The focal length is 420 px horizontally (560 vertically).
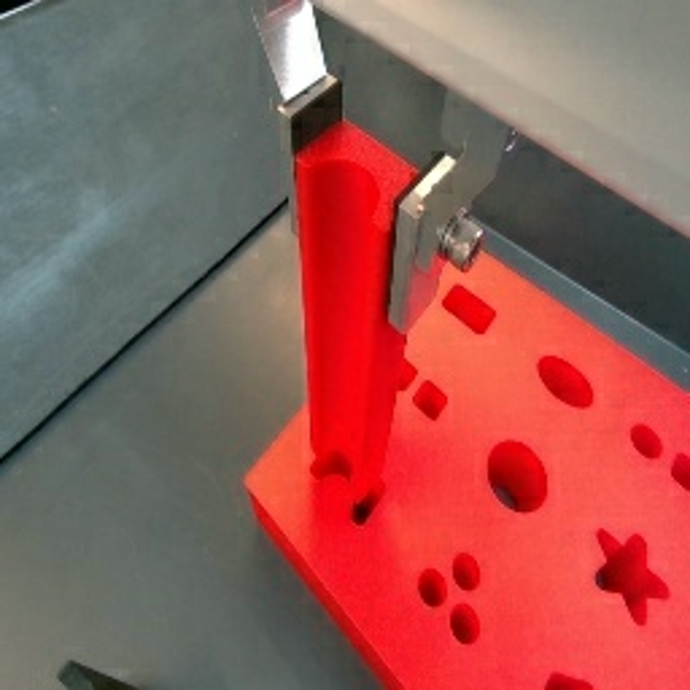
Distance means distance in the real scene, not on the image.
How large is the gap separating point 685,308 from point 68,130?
0.51m

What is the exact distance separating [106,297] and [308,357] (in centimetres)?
24.8

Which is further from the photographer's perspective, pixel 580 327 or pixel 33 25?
pixel 33 25

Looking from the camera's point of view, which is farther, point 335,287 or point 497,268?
point 497,268

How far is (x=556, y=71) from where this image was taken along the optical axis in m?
0.07

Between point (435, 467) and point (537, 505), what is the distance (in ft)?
0.21

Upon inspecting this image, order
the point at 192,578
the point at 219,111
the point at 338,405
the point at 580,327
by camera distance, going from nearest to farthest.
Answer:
the point at 338,405 → the point at 192,578 → the point at 580,327 → the point at 219,111

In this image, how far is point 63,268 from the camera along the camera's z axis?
1.083 feet

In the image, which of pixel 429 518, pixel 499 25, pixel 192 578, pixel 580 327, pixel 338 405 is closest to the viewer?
pixel 499 25

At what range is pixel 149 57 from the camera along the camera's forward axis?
1.232 feet

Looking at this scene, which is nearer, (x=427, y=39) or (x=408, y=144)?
(x=427, y=39)

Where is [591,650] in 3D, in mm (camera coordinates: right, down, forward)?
(125, 113, 204)

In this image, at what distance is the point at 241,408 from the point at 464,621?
191 mm

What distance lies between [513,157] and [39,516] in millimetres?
436

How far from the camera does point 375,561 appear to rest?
0.740ft

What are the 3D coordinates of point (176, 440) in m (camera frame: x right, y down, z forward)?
(-0.120, 0.054, 0.313)

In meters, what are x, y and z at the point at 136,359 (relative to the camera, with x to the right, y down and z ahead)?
(-0.167, 0.009, 0.347)

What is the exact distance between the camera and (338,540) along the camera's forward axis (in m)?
0.23

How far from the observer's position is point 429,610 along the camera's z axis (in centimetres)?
21.4

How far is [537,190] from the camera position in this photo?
1.229 ft

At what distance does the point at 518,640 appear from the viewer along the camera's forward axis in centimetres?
20.7

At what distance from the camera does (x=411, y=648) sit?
20.6 cm

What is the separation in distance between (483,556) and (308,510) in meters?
0.10
